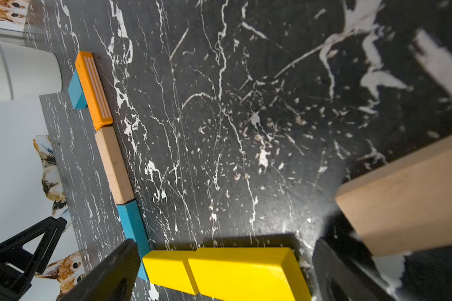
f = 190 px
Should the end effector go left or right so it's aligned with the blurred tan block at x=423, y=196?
Right.
